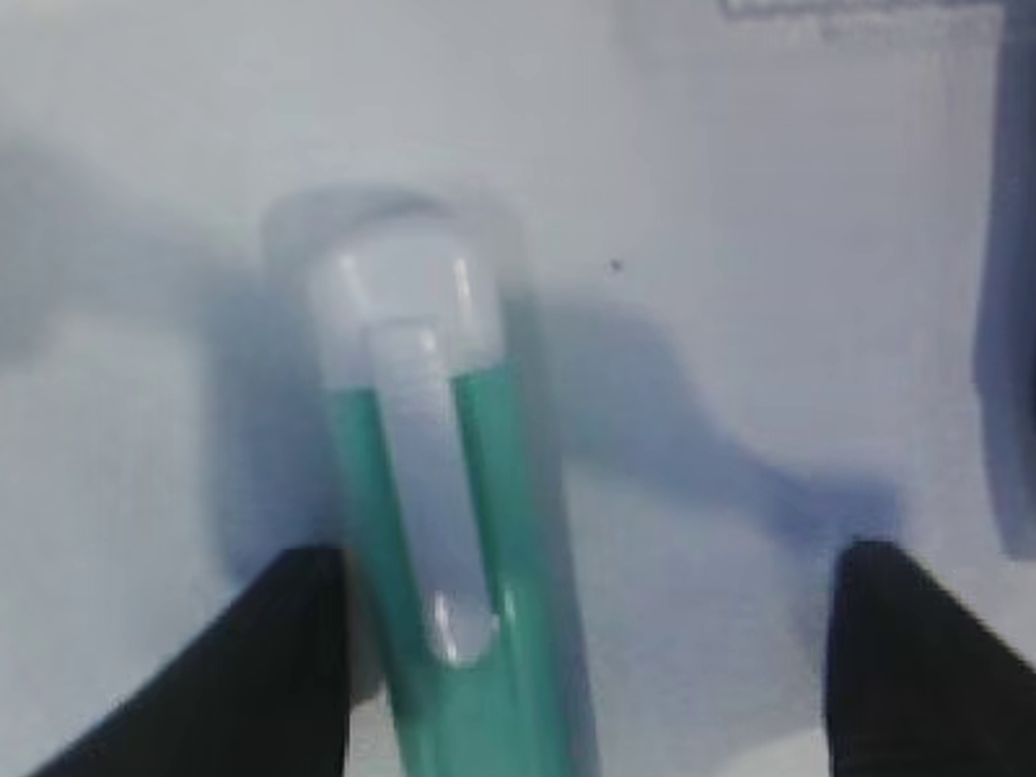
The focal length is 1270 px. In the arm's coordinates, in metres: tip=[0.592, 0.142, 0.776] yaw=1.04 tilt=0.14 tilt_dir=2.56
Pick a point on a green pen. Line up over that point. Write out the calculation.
Green pen: pixel (475, 677)
Spot straight below the gripper: (586, 636)
Offset right in the picture ≈ -0.009 m
Offset up in the picture ≈ 0.000 m
Picture right, in the arm's axes = (cos(yaw), sin(yaw)) = (cos(1.04), sin(1.04)) = (0.506, 0.862)
Picture up, in the arm's axes = (-sin(yaw), cos(yaw)) = (-0.862, 0.506)
Move = offset right · picture right + offset up · picture up = -0.009 · (0.506, 0.862) + 0.000 · (-0.862, 0.506) = (-0.005, -0.008) m
New position = tip + move = (0.592, 0.142) + (-0.005, -0.008) = (0.587, 0.134) m
Length of the move = √((-0.005)² + (-0.008)²) = 0.009 m
Already lined up (within 0.02 m)? 0.009 < 0.02, so yes
